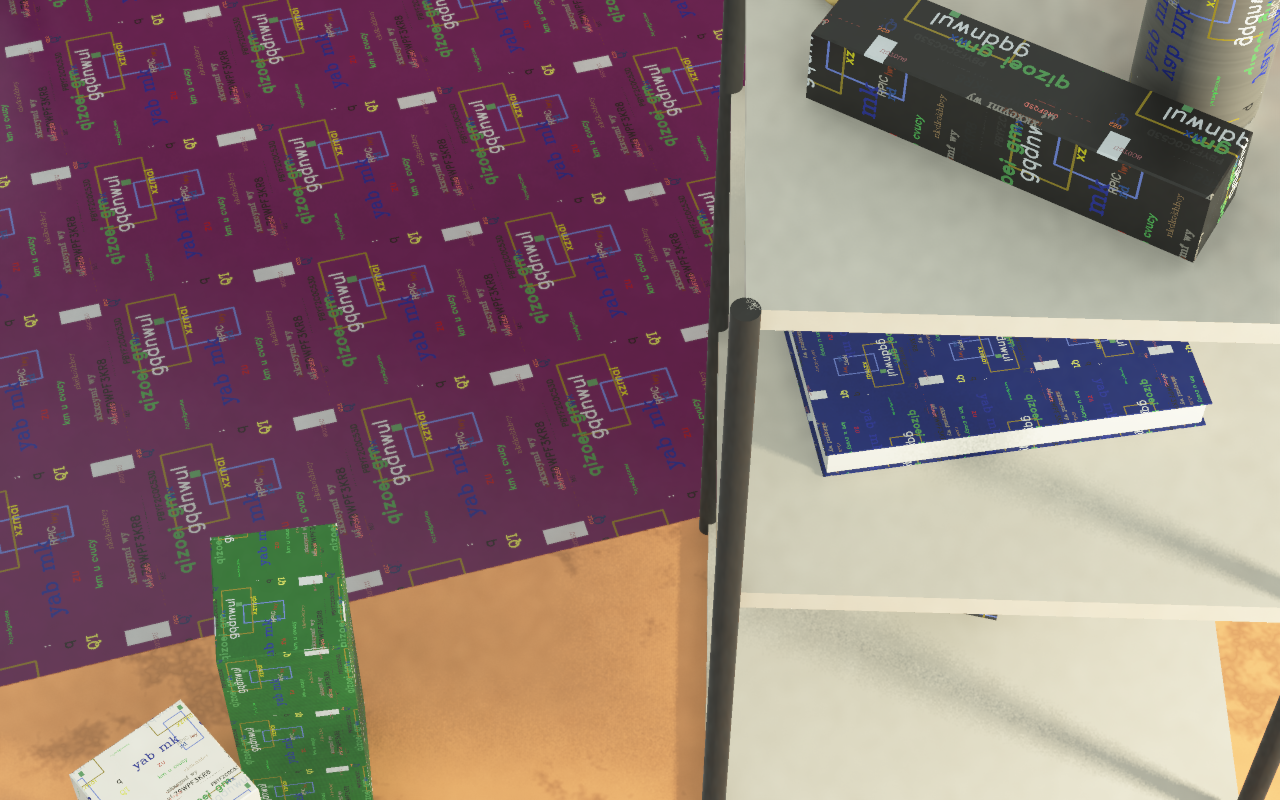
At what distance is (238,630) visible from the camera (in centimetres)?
132.1

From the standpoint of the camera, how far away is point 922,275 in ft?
3.125

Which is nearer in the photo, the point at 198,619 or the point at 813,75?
the point at 813,75

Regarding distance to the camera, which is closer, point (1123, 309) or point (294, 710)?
point (1123, 309)

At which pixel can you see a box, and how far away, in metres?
(1030,118), 0.953 metres

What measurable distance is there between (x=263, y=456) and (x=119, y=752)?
1204mm

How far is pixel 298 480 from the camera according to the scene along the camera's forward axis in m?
2.455

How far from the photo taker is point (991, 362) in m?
1.153

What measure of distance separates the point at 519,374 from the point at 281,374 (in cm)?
24.3

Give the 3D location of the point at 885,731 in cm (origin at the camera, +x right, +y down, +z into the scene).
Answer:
(12.6, 17.0, 127.4)

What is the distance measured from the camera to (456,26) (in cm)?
285.2

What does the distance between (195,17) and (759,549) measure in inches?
75.08

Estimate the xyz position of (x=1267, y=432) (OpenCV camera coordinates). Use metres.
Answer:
(0.291, 0.015, 1.151)

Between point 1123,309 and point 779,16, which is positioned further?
point 779,16

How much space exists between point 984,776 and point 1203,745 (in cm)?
11.5

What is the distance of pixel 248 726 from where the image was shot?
1365 millimetres

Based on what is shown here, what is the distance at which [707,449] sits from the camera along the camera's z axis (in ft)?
5.008

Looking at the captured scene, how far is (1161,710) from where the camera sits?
50.50 inches
